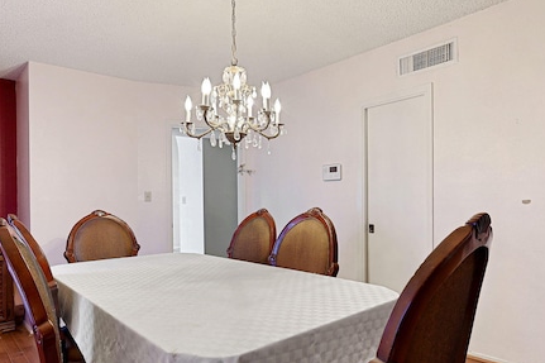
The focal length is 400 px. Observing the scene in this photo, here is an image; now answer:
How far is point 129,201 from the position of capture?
423cm

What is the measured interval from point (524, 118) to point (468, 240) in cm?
221

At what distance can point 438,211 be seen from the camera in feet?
9.81

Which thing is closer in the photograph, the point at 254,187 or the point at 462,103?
the point at 462,103

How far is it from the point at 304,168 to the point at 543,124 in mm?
2189

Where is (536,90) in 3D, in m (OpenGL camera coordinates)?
(1.67, 0.57, -2.51)

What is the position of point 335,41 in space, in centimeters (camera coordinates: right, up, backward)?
(52, 115, -333)

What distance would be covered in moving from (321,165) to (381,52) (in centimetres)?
117

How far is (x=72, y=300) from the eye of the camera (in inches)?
69.3

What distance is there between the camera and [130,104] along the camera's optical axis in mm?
4282

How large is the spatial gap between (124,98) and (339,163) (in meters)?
2.35

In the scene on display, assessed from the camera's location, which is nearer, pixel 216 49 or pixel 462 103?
pixel 462 103

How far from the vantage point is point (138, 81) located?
14.2 ft

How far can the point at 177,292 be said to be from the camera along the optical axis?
67.1 inches

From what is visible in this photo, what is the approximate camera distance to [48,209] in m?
3.72

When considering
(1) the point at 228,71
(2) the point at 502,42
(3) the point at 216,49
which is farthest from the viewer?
(3) the point at 216,49

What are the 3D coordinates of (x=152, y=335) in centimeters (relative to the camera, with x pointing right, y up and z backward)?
(-35, -45, -114)

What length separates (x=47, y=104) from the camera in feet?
12.4

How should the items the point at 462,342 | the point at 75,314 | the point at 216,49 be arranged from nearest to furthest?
the point at 462,342
the point at 75,314
the point at 216,49

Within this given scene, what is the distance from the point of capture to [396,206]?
3.31m

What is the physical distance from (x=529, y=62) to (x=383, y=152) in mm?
1219

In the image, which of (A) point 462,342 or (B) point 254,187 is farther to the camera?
(B) point 254,187

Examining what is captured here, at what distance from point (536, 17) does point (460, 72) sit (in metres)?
0.54
